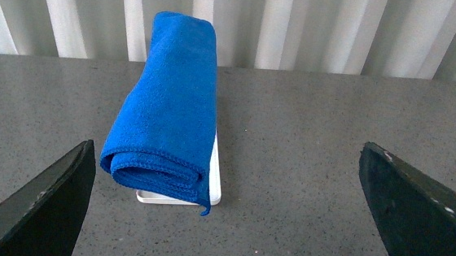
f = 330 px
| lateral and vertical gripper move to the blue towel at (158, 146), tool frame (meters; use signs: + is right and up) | [-0.04, -0.12] |
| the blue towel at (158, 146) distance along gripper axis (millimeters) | 147 |
